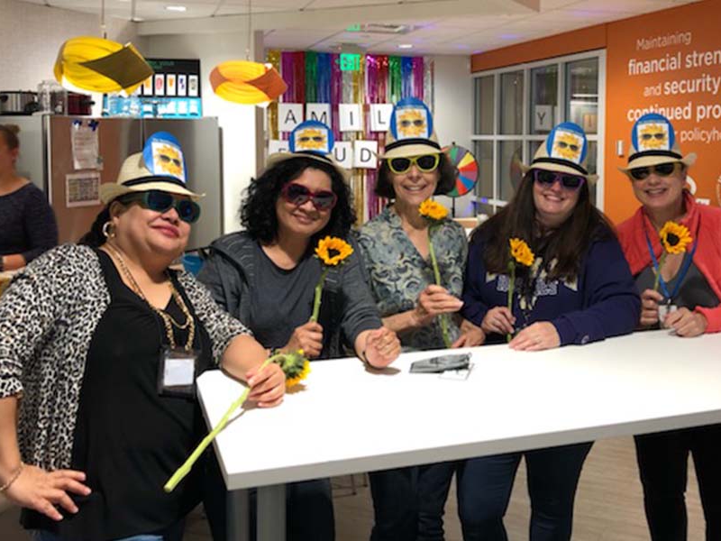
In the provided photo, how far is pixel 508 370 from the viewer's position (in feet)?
7.46

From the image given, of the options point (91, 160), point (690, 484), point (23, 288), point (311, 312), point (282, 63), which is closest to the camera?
point (23, 288)

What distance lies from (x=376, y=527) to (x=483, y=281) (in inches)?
30.3

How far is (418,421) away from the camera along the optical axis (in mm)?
1882

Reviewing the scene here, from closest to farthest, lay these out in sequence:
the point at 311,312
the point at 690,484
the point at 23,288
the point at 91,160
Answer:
1. the point at 23,288
2. the point at 311,312
3. the point at 690,484
4. the point at 91,160

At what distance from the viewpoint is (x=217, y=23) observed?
7.14 m

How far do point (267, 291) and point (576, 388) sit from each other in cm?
86

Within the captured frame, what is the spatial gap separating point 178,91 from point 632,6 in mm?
3640

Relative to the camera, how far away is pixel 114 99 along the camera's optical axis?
6793 mm

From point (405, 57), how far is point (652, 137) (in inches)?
325

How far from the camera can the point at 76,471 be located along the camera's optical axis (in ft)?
6.24

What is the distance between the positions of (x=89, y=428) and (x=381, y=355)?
734 millimetres

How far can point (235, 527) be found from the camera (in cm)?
195

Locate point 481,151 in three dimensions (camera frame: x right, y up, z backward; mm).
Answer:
(1484, 1462, -10833)

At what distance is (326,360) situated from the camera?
2.53 metres

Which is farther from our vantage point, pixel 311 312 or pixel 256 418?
pixel 311 312

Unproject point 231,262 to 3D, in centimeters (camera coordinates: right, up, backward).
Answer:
(-35, 2, -243)

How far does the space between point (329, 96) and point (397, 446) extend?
913cm

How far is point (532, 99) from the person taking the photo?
30.4ft

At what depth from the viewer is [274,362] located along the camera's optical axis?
2053 mm

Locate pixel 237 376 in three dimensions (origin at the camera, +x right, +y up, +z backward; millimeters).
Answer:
(-297, -256, -2172)

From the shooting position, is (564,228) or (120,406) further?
(564,228)

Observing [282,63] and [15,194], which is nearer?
[15,194]
